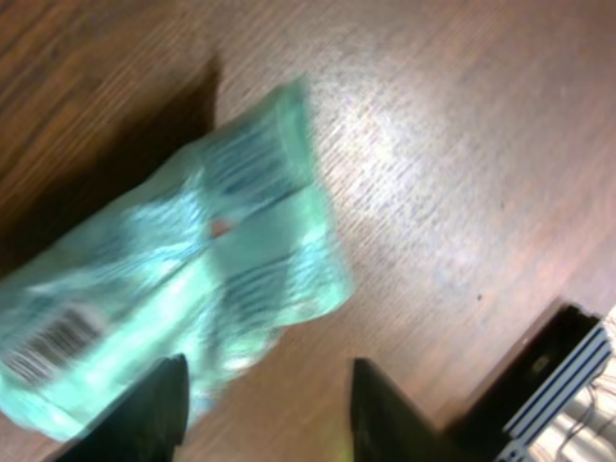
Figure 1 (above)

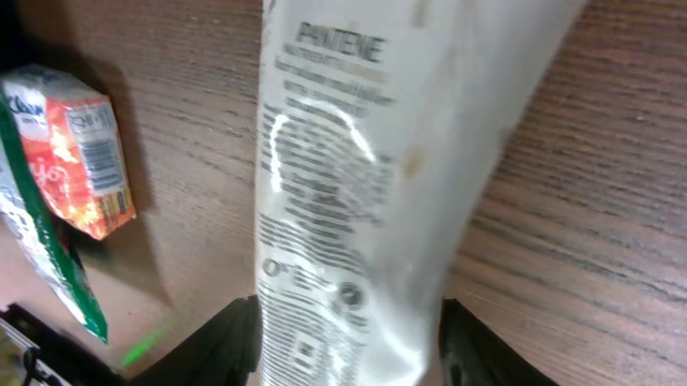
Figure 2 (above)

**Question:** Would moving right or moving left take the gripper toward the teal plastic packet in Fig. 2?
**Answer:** left

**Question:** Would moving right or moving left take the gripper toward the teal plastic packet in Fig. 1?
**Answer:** left

